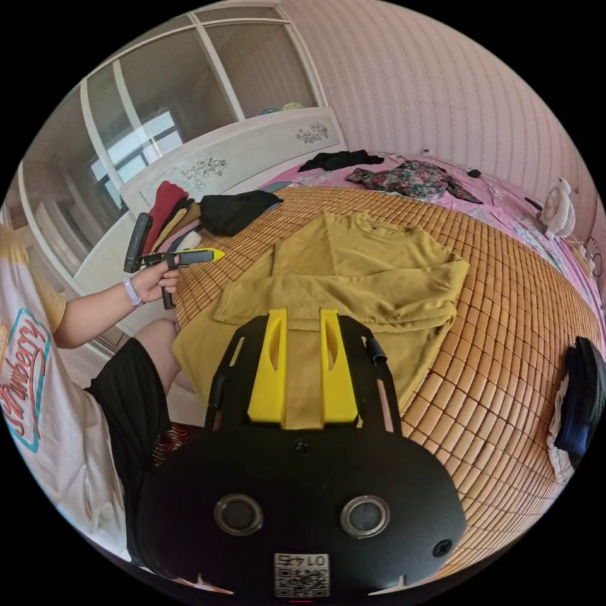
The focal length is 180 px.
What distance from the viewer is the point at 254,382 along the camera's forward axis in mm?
70

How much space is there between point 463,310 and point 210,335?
0.529 metres

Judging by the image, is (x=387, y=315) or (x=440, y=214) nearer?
(x=387, y=315)

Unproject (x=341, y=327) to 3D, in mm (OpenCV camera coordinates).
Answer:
(21, 10, 99)

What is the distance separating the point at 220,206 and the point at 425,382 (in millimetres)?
853

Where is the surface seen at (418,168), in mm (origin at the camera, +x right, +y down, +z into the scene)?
(492, -603, 513)

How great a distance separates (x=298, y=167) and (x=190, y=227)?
3.304ft

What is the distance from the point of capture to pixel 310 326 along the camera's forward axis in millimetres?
316

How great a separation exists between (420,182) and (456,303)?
1.819 ft

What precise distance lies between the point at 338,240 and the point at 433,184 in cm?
51.6

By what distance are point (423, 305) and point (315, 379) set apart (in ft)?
0.753

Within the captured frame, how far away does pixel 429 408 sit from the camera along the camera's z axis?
185 millimetres

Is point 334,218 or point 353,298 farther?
point 334,218

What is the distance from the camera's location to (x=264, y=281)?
41.5 centimetres

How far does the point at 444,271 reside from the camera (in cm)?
30.4

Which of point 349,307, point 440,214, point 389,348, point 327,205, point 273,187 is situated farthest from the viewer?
point 273,187

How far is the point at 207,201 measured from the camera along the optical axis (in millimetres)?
647

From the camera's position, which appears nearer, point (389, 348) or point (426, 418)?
point (426, 418)

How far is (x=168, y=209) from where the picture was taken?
1.839ft

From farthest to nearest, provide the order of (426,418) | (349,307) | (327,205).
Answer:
(327,205) → (349,307) → (426,418)

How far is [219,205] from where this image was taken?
62.8 centimetres

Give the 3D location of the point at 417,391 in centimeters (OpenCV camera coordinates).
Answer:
(16.2, 11.6, 20.5)

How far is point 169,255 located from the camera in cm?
27.2
